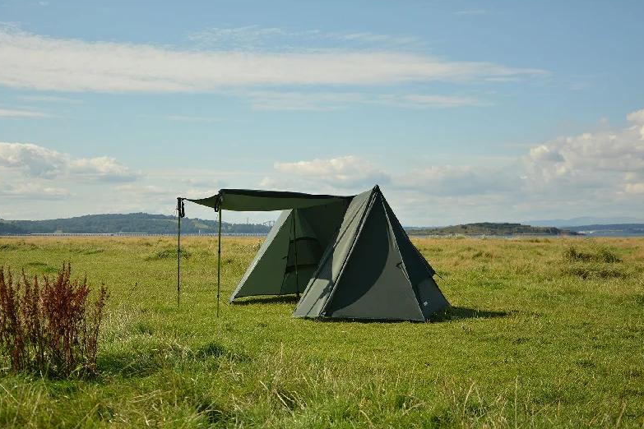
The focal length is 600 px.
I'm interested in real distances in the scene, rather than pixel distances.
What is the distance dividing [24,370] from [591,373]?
7.04 meters

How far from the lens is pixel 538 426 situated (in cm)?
518

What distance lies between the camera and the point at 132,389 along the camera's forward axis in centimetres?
600

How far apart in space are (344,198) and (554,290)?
6.60m

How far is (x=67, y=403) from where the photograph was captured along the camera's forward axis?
5333mm

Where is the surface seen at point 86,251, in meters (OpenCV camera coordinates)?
(-13.37, 2.13, 34.02)

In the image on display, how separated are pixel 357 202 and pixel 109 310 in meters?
5.65

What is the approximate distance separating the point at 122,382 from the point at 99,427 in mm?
1497

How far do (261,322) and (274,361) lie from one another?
4.84 metres

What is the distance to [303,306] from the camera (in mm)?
12383

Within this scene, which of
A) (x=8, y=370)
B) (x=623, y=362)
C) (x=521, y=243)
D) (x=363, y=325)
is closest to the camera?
(x=8, y=370)

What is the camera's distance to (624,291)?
15.2 m

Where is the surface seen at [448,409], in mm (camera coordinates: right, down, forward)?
(1176, 1814, 5572)

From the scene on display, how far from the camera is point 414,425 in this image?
16.8 ft

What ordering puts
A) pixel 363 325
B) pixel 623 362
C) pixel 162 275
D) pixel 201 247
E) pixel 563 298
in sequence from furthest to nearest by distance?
pixel 201 247 → pixel 162 275 → pixel 563 298 → pixel 363 325 → pixel 623 362

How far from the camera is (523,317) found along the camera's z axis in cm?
1204

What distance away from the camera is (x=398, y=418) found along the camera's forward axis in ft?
17.4

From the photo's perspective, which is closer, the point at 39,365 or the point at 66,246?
the point at 39,365

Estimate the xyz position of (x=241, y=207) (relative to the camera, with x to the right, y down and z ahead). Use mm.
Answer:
(-1746, -151, 12978)

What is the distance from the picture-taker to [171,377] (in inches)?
236

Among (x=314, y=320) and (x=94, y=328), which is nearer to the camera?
(x=94, y=328)

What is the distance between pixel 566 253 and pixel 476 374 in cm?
1838

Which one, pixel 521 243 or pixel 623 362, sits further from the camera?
pixel 521 243
